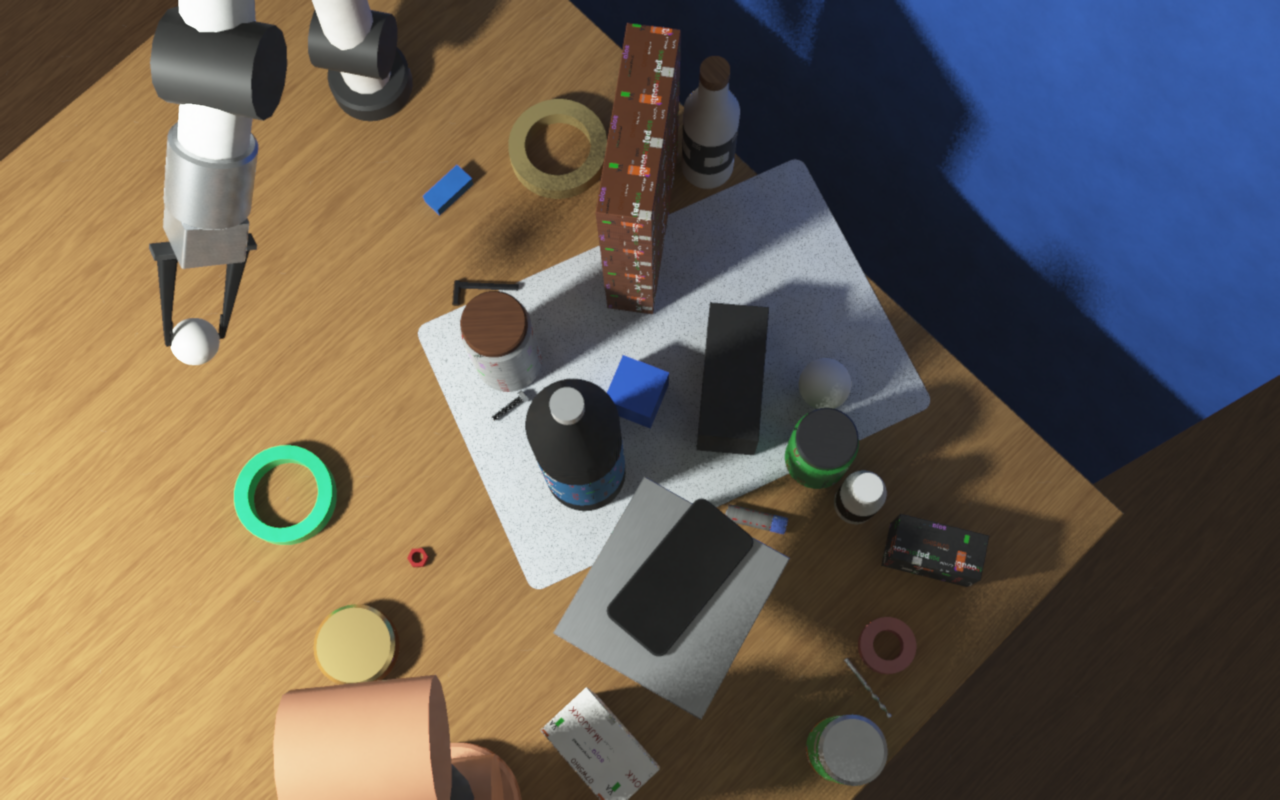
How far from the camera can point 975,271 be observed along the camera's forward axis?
1842mm

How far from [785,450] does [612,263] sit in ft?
0.941

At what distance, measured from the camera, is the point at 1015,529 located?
1.472 metres

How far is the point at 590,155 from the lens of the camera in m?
1.558

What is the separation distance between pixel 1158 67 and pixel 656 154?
46.0 cm

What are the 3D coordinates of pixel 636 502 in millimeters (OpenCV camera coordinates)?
(-3, 98, 1310)

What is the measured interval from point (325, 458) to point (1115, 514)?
33.95 inches

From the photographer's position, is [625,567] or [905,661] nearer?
[625,567]

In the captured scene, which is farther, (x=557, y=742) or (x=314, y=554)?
(x=314, y=554)

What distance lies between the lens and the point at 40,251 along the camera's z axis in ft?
5.134

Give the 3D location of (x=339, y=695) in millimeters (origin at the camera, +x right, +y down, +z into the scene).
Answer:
(-216, 212, 980)

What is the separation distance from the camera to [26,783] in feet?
4.668

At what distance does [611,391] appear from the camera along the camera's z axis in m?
1.459

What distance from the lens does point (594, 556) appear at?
4.823 feet

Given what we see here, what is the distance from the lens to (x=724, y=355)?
1.441 meters

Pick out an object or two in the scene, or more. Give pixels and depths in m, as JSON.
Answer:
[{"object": "box", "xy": [733, 379], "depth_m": 1.435}]

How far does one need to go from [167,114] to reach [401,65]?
0.286m

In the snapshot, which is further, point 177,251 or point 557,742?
point 557,742
